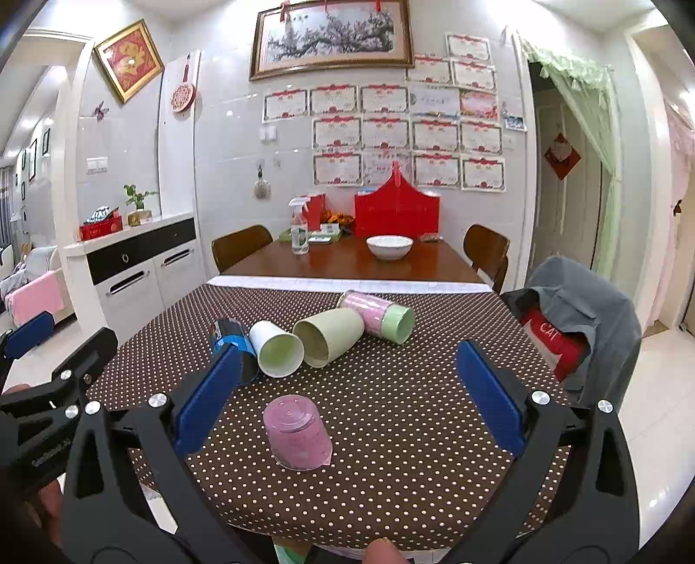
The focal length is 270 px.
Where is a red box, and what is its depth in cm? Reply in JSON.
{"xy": [396, 210], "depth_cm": 125.2}
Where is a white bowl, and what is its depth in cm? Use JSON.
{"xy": [387, 247], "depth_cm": 90.8}
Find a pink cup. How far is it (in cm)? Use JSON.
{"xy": [300, 441], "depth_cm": 21.4}
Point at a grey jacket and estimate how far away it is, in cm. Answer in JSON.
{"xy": [573, 296], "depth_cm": 54.9}
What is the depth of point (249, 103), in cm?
133.3
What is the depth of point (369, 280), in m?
0.752
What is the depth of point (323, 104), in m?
1.300
